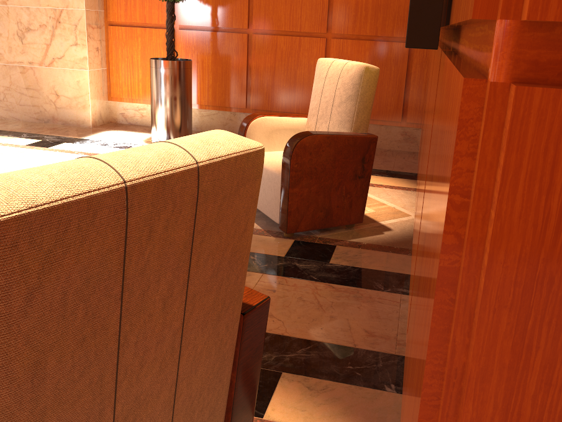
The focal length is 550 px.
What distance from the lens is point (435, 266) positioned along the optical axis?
580 millimetres

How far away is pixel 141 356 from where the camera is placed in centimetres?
91

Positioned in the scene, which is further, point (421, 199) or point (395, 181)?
point (395, 181)

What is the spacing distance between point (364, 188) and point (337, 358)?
139cm

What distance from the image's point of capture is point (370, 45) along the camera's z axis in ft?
17.0

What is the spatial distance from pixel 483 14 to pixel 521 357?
303mm

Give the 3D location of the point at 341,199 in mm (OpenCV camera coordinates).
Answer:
(347, -65, 3160)

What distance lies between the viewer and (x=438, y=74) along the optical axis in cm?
125

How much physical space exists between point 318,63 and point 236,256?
105 inches

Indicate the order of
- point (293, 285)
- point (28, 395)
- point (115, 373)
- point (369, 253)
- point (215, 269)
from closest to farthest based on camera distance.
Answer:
1. point (28, 395)
2. point (115, 373)
3. point (215, 269)
4. point (293, 285)
5. point (369, 253)

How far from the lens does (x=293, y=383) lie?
74.2 inches

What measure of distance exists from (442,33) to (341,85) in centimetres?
126

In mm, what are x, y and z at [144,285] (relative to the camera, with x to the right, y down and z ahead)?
(-209, 113, 853)

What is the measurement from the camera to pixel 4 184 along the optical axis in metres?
0.66

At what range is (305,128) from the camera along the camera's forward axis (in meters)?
3.61

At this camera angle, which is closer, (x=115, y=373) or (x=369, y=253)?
(x=115, y=373)

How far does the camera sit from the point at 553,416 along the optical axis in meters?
0.50

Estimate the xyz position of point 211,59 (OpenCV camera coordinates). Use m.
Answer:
(-0.72, -1.56, 5.63)

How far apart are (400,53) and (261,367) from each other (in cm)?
397

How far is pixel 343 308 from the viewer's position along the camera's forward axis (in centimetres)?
238

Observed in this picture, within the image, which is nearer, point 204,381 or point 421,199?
point 204,381

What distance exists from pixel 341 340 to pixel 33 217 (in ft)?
5.45

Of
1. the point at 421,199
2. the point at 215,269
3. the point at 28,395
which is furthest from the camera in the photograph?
the point at 421,199
